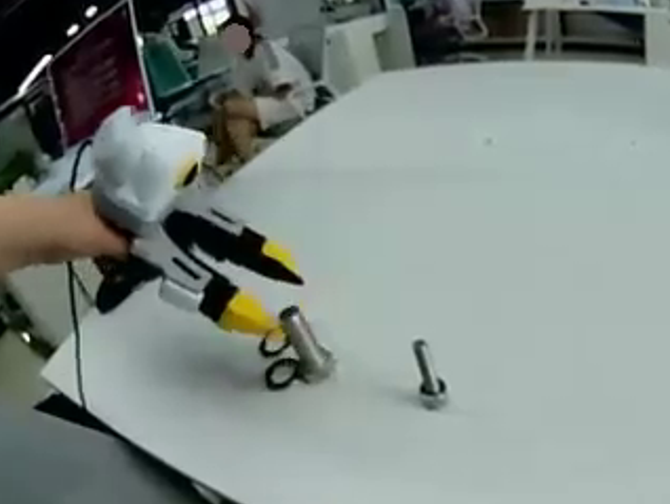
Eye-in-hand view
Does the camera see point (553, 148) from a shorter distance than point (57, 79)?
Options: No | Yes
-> Yes
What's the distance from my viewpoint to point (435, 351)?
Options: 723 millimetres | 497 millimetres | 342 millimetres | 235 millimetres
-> 342 millimetres
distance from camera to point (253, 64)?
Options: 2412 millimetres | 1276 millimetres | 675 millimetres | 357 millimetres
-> 2412 millimetres
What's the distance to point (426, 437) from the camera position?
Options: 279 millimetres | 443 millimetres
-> 279 millimetres
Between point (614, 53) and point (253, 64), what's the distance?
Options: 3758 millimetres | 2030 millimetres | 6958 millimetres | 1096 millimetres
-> 3758 millimetres
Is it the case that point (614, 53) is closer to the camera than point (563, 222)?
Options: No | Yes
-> No
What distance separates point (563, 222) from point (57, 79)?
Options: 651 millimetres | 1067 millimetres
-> 1067 millimetres
